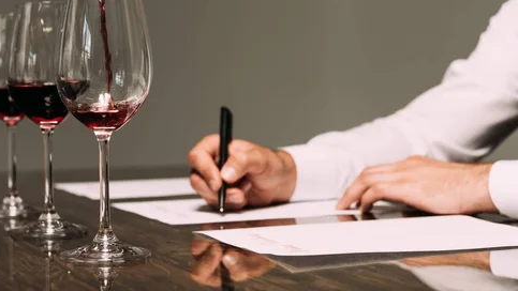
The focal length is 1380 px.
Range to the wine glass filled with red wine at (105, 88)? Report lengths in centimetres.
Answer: I'd say 118cm.
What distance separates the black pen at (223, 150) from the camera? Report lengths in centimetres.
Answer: Looks like 154cm.
